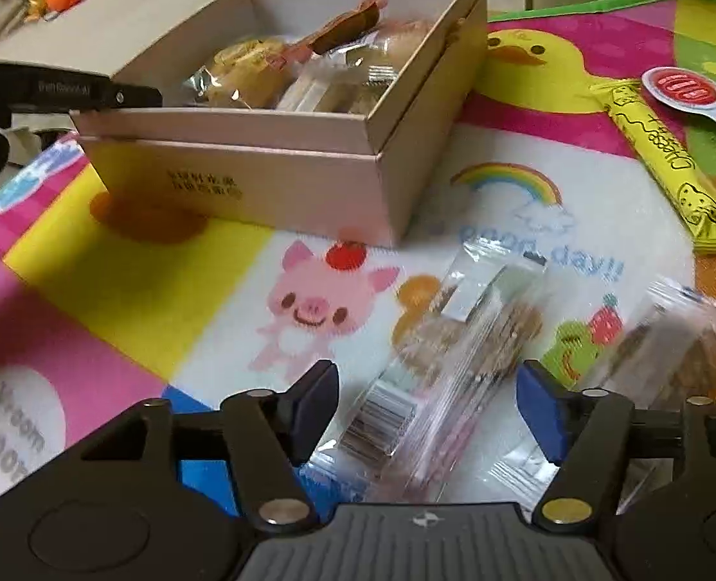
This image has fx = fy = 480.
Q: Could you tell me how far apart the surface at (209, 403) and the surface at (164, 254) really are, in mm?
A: approx. 94 millimetres
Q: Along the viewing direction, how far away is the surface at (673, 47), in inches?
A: approx. 11.2 inches
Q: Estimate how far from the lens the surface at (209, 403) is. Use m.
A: approx. 0.185 metres
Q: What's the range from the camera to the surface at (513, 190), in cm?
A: approx. 22.1 centimetres
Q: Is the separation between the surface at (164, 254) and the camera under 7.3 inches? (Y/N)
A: N
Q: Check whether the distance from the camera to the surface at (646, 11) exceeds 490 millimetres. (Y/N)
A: N
